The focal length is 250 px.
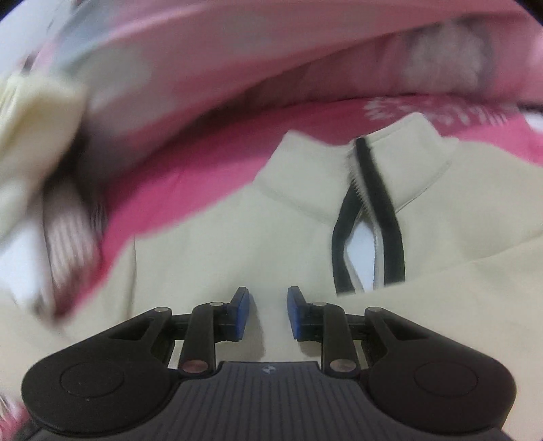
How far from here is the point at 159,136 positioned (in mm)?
321

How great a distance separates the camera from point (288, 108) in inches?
12.22

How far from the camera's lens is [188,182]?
273 millimetres

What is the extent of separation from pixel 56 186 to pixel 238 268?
305mm

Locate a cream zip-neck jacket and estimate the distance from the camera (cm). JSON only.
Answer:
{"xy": [210, 258], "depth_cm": 17.9}

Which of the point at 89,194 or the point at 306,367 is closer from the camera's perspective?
the point at 306,367

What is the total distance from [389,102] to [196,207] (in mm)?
260

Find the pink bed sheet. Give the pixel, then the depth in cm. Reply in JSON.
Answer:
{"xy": [190, 183], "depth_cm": 27.1}

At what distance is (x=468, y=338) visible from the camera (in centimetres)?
9.8

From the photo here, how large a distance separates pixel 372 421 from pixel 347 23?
270 millimetres

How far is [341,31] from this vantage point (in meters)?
0.178

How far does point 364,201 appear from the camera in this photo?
17.3 cm

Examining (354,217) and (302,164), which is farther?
(302,164)

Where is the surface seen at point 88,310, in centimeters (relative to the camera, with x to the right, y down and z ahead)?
(-16.8, 7.2, 18.4)

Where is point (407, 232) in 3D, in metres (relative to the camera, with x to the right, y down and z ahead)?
(0.094, 0.000, 0.156)

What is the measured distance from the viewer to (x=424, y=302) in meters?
0.118

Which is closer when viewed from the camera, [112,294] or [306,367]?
[306,367]

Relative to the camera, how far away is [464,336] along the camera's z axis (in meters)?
0.100

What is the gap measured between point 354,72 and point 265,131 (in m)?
0.137
